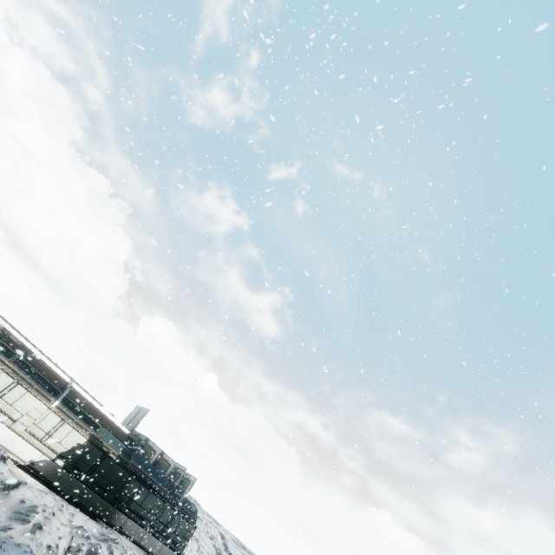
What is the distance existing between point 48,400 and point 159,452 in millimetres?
9453

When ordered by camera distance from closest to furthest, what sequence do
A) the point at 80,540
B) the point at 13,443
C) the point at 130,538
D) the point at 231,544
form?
the point at 80,540 → the point at 13,443 → the point at 130,538 → the point at 231,544

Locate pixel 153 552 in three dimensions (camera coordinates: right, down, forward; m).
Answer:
(-8.63, 19.08, 19.23)

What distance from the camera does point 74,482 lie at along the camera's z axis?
17.2m

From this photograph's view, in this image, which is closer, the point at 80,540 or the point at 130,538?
the point at 80,540

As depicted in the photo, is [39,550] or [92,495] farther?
[92,495]

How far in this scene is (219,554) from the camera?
34.0 metres

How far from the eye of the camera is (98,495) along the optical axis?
1789 cm

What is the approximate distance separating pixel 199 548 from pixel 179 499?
14394 mm

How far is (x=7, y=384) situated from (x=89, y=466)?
7.21 m

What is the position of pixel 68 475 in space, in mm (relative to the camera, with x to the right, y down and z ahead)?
(-12912, 12217, 17109)

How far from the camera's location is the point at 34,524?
1205cm

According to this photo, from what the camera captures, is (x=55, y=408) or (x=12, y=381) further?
(x=55, y=408)

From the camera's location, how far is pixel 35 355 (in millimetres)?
19297

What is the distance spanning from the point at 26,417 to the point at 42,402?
94cm

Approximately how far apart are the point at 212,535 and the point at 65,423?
33761 mm

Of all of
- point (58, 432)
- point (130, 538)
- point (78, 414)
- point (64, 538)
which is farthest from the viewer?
point (78, 414)

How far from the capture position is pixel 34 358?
1906 centimetres

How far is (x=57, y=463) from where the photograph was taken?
55.5 feet

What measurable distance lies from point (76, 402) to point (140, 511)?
8754mm

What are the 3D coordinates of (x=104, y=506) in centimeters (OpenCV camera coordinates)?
(-1121, 1481, 1798)

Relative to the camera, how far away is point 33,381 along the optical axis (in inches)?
684

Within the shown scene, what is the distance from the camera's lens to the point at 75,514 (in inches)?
627
